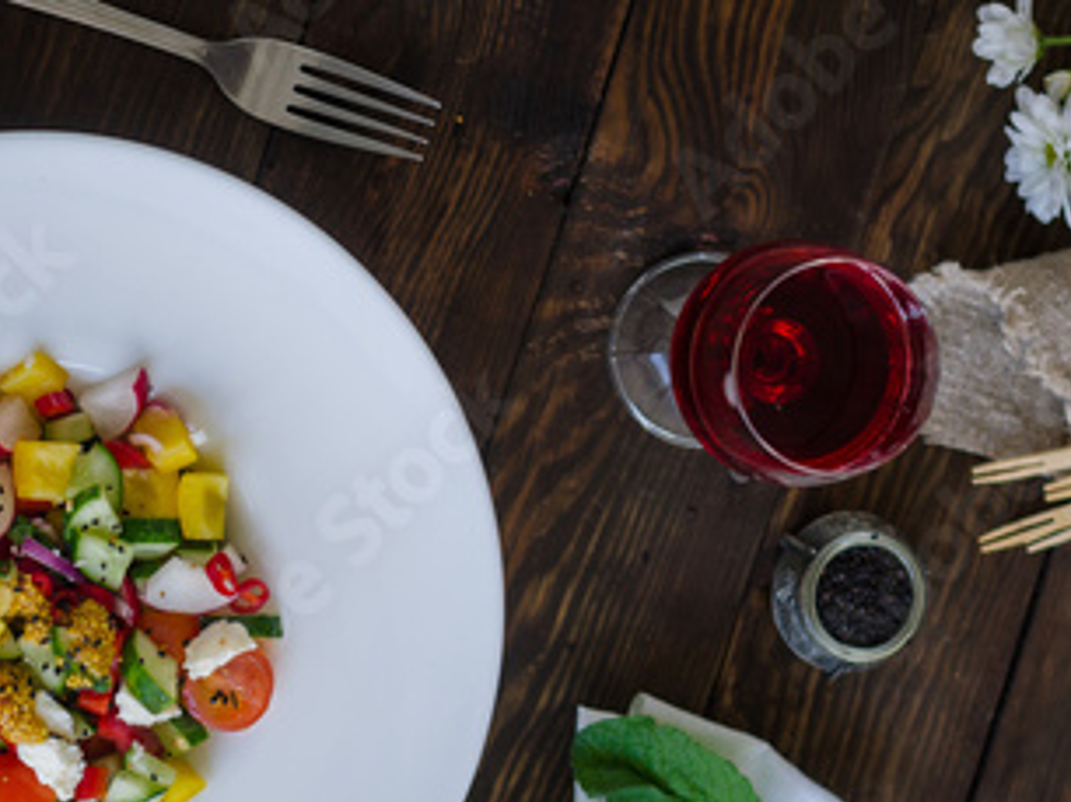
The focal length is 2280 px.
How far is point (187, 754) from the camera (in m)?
0.666
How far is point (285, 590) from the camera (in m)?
0.664
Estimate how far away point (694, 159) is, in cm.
70.7
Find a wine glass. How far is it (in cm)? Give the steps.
Location: (778, 358)
Edges: (610, 337), (936, 383)
Apparent span = sqrt((936 - 610)^2 + (383 - 337)^2) = 329 px
Real span ≈ 9.5 cm
Distance from the camera = focal length * real span / apparent span = 2280 * 9.5 / 329 = 65.8 cm
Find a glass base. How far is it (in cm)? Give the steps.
Location: (656, 341)
Edges: (642, 425), (666, 260)
Apparent span = sqrt((666 - 642)^2 + (425 - 260)^2) = 167 px
Real span ≈ 5.1 cm
Distance from the camera = focal length * real span / apparent span = 2280 * 5.1 / 167 = 69.6 cm
